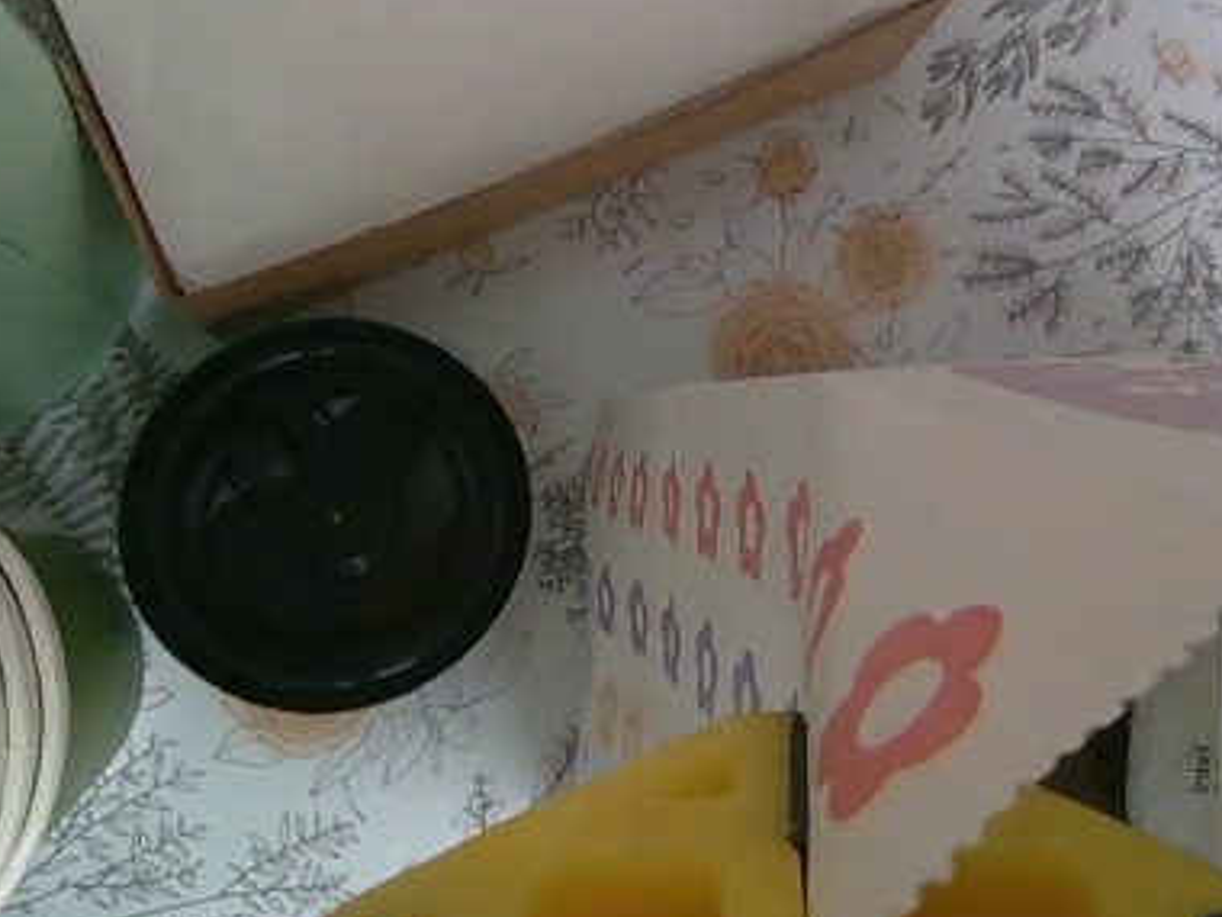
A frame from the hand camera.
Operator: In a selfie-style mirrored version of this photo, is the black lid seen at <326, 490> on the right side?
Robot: Yes.
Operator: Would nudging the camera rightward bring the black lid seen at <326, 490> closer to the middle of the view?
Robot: No.
